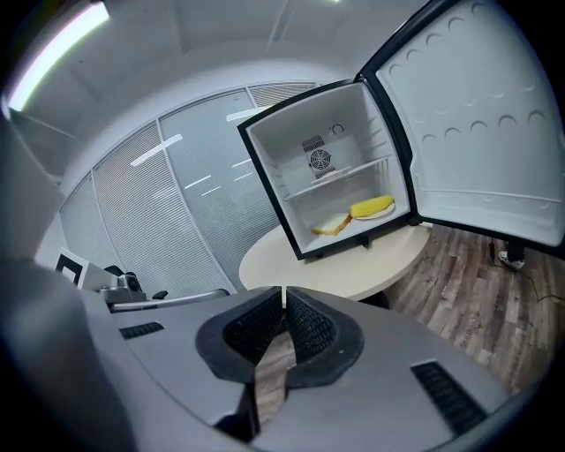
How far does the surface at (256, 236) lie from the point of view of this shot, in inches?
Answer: 54.6 in
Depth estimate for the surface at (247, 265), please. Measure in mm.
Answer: 617 mm
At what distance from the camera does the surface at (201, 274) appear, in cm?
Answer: 126.2 cm
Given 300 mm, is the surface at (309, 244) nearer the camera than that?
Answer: no
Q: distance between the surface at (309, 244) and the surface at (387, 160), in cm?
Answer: 36.5 cm
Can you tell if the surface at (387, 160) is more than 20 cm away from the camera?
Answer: yes
